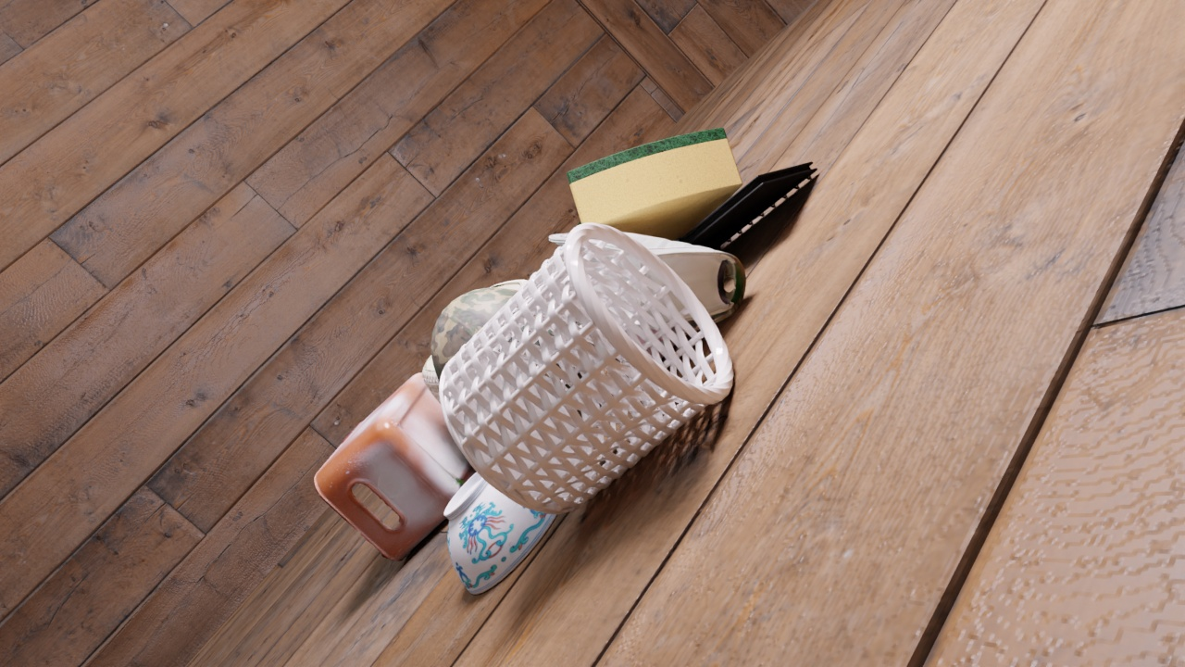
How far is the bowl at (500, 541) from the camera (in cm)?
87.5
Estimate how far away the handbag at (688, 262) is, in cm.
92.9
